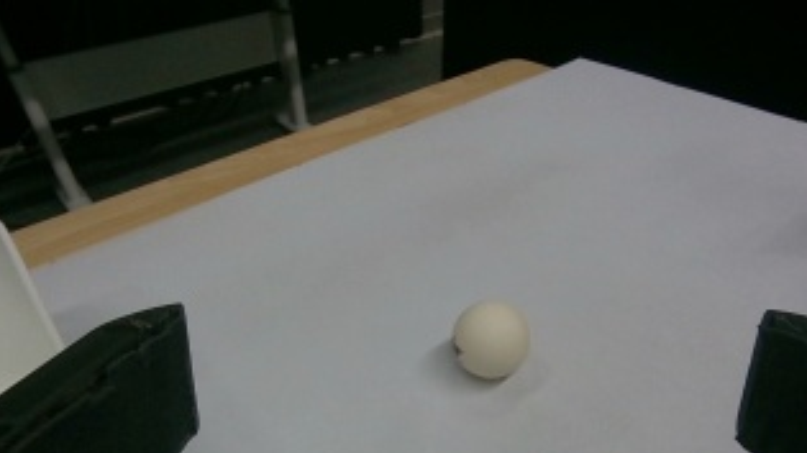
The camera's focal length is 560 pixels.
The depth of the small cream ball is 27.2 centimeters.
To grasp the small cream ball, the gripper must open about 3.8 centimeters.
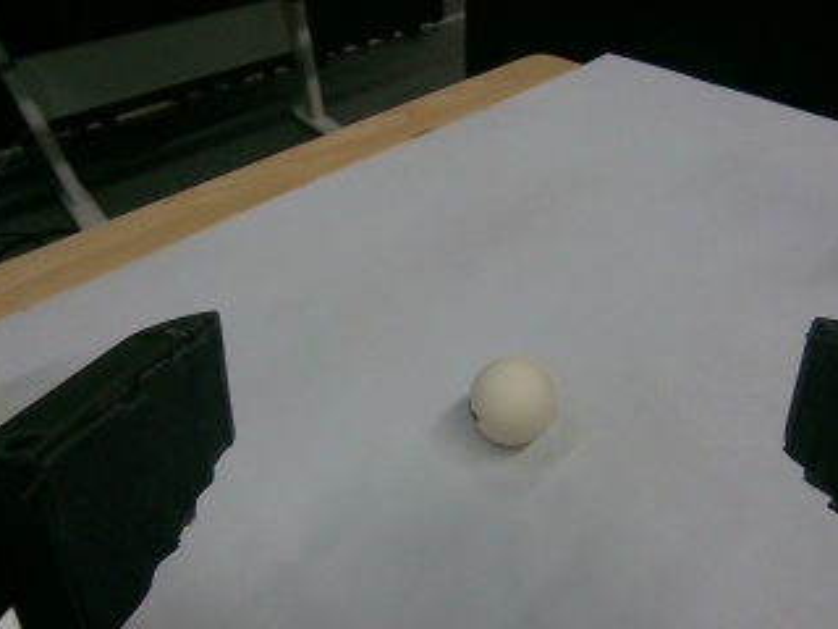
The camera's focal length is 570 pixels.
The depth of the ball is 24.7 centimeters.
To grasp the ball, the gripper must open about 3.9 centimeters.
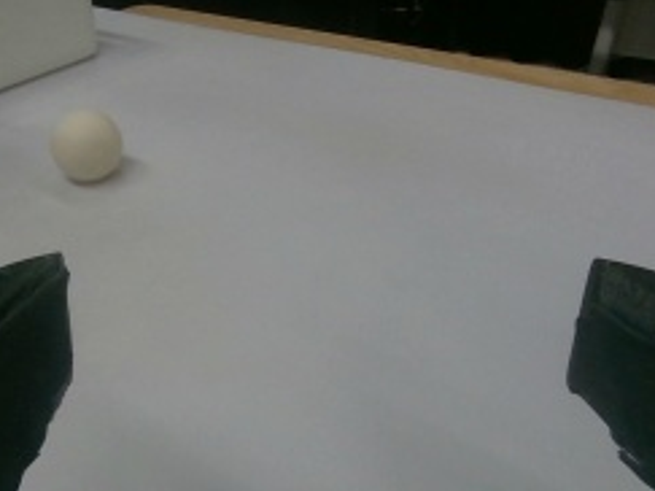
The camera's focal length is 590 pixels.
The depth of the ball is 31.7 centimeters.
